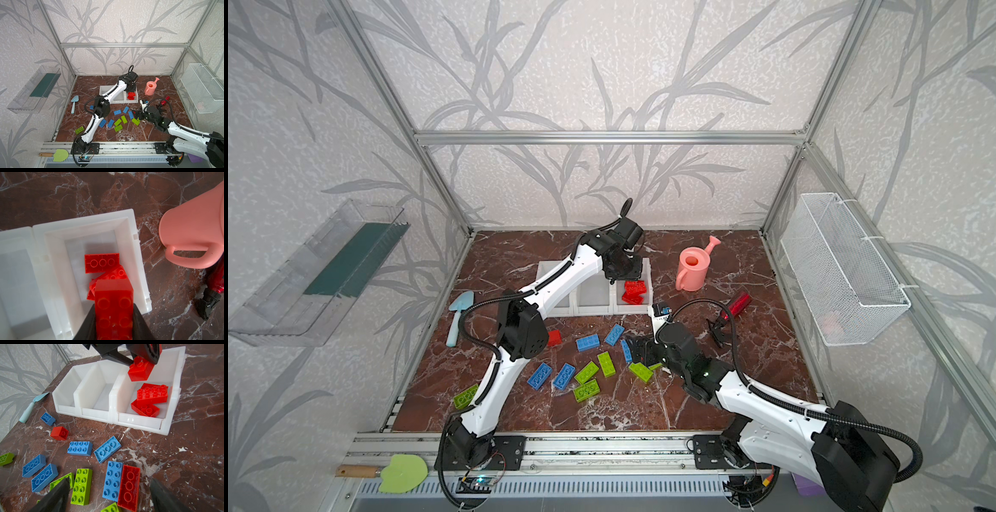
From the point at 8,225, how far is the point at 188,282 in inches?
16.17

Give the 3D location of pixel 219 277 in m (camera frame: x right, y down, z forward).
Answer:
(0.272, 0.050, 0.230)

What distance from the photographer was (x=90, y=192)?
0.608 ft

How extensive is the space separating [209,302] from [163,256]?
0.163 meters

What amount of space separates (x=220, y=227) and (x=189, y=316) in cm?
25.3

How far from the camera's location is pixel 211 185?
0.245 meters

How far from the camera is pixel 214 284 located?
23.3cm

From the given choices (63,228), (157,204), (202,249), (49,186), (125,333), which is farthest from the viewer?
(157,204)

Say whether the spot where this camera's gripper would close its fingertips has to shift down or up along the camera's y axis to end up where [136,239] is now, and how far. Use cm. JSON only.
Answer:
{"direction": "up", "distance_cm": 7.2}

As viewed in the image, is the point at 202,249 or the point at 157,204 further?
the point at 157,204

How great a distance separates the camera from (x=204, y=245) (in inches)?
5.54

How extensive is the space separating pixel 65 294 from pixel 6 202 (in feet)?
0.583

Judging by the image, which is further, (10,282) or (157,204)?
(157,204)

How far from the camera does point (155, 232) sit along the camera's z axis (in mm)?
221

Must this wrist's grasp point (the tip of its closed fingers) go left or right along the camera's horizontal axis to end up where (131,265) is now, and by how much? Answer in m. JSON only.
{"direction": "right", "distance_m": 0.029}

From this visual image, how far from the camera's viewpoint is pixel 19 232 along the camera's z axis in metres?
0.100

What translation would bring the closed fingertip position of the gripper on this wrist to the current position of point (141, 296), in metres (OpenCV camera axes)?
(0.043, 0.007, 0.047)

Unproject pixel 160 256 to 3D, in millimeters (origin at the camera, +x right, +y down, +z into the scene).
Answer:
(120, 1, 227)

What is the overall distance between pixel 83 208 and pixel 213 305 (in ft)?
1.256

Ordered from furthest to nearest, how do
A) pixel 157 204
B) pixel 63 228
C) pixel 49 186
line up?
pixel 157 204
pixel 49 186
pixel 63 228

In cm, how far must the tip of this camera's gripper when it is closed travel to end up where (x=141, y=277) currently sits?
6.0

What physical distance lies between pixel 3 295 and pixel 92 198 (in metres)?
0.224

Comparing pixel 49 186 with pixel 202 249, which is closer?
pixel 202 249

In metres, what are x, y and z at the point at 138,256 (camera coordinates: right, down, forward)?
(0.037, 0.001, 0.131)

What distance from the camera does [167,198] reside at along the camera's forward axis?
0.221 metres

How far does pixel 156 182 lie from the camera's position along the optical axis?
0.697 ft

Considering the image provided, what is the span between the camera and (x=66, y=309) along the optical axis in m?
0.115
